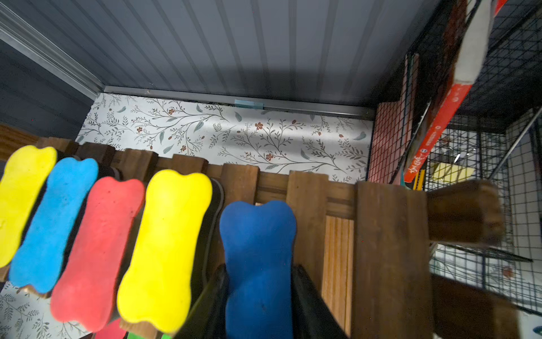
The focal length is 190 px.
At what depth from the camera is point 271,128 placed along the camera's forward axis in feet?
1.439

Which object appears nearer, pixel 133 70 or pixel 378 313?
pixel 378 313

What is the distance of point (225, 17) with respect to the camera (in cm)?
29.6

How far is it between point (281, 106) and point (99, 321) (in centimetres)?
43.0

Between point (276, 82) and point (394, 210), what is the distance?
0.356 meters

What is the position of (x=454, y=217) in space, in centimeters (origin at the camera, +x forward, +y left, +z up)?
(8.4, -8.5, -2.1)

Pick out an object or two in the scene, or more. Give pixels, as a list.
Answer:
- dark blue eraser [258, 235]

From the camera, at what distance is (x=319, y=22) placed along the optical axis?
27.1cm

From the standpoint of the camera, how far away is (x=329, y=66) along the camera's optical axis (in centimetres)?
33.4

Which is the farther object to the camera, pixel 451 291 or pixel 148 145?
pixel 148 145

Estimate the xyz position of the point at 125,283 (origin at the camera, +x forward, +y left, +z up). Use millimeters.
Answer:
(92, 66, -53)

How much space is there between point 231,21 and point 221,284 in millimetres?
342

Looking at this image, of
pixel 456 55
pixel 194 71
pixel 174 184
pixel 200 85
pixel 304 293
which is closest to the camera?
pixel 304 293

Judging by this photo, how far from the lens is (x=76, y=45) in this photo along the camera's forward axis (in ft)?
1.445

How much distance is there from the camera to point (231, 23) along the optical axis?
30.4 centimetres

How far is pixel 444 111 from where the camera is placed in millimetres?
195

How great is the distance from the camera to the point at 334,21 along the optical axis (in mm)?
266

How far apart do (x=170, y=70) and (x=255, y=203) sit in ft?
1.503
